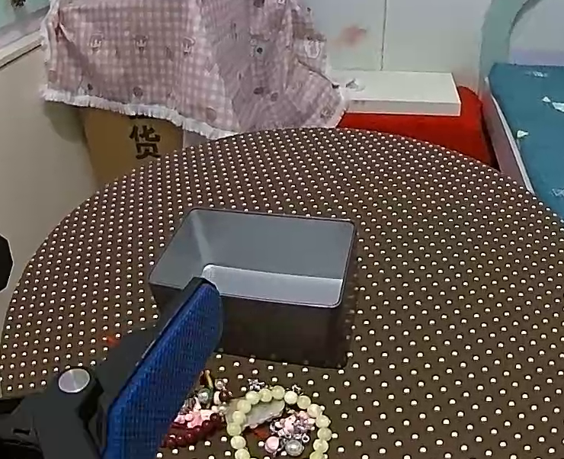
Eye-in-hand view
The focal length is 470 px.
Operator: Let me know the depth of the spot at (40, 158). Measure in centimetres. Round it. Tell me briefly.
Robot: Around 116 cm.
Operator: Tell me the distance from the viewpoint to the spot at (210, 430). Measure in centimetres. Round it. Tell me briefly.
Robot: Around 31 cm.
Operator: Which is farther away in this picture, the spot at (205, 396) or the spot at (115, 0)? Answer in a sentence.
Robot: My answer is the spot at (115, 0).
